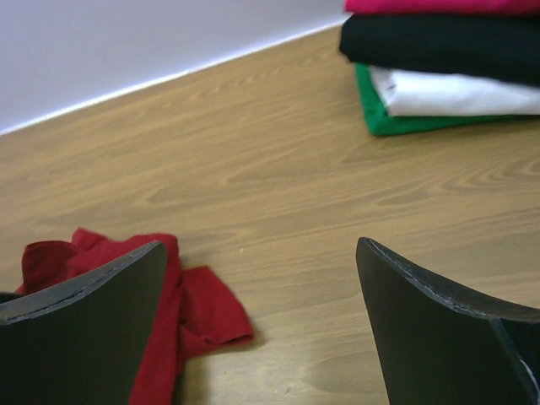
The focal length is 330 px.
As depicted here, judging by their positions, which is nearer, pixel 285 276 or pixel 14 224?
pixel 285 276

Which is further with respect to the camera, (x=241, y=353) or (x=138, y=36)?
(x=138, y=36)

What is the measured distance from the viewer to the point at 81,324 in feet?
0.275

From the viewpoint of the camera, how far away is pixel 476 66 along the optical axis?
0.274m

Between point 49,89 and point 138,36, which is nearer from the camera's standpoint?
point 138,36

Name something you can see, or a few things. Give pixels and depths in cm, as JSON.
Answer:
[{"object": "red t-shirt", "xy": [199, 312], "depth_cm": 30.5}]

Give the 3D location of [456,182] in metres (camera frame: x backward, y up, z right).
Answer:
(-0.300, 0.020, 0.168)

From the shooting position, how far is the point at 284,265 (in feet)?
1.025

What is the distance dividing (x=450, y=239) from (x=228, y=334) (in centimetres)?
20.6

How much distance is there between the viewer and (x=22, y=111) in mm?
601

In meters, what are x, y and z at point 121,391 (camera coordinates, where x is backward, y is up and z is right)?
(-0.106, -0.060, -0.048)

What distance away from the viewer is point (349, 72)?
0.416 meters

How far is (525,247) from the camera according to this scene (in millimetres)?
256

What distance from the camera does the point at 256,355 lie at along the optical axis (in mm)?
279

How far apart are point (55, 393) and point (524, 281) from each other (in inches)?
11.49

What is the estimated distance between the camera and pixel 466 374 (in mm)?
67

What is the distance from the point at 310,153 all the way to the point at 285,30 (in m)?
0.236

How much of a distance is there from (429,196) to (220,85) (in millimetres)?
330
